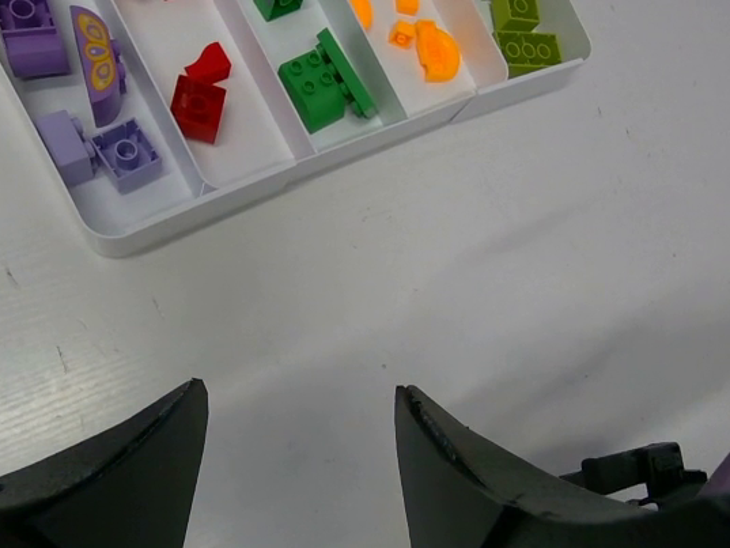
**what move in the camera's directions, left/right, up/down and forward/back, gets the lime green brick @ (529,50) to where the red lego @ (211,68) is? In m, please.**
Left by 0.252 m; down by 0.061 m; back by 0.092 m

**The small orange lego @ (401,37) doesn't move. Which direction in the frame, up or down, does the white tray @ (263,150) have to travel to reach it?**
Up

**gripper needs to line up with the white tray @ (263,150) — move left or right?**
Left

